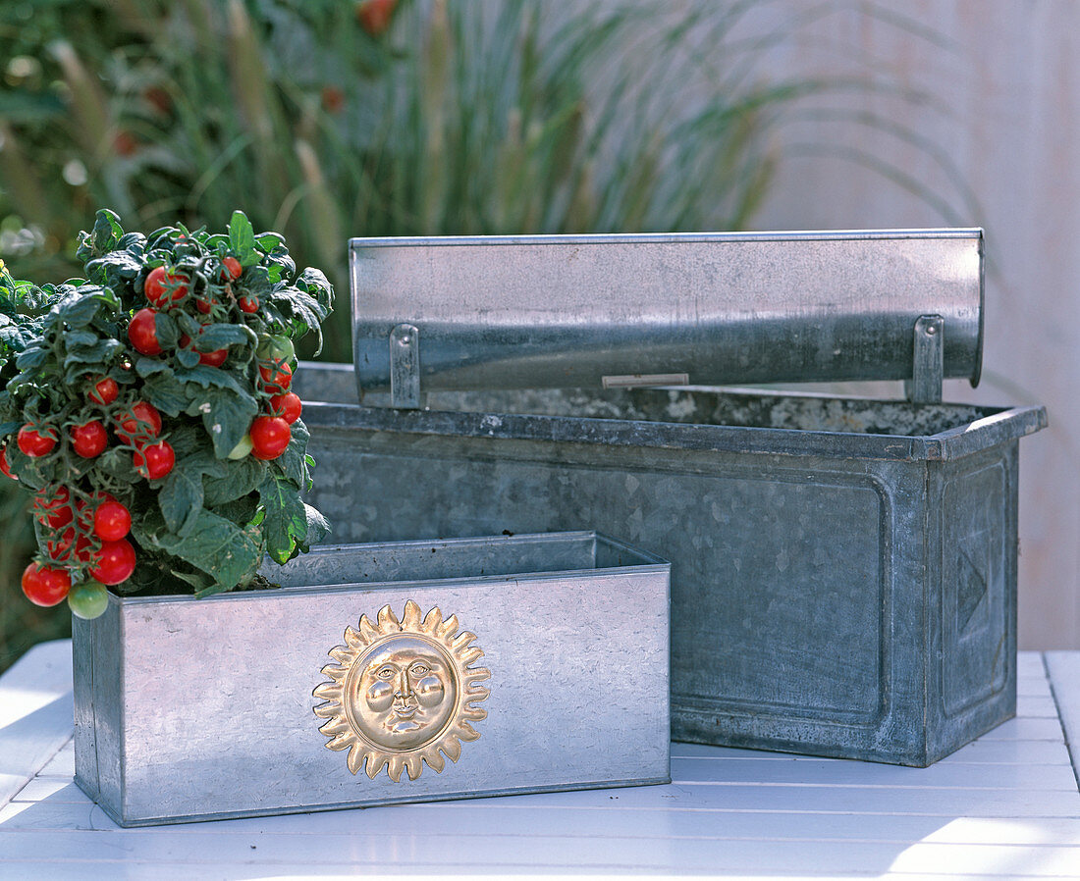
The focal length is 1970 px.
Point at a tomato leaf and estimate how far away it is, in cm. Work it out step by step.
Pixel: (215, 549)
Edge pixels: (147, 534), (258, 562)
Apparent size = sqrt((258 - 147)**2 + (562 - 534)**2) = 114 px
Real size ~ 6.8 cm
Depth = focal length * real size / apparent size = 1970 * 6.8 / 114 = 117.5 cm
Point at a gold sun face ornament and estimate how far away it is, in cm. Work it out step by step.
Pixel: (403, 692)
Edge pixels: (347, 763), (457, 621)
Apparent size = sqrt((457 - 347)**2 + (763 - 621)**2) = 180 px
Real size ~ 11.1 cm
Depth = focal length * real size / apparent size = 1970 * 11.1 / 180 = 121.5 cm
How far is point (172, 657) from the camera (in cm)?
117.9
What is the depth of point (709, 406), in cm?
149.6
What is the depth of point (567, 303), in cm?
137.7
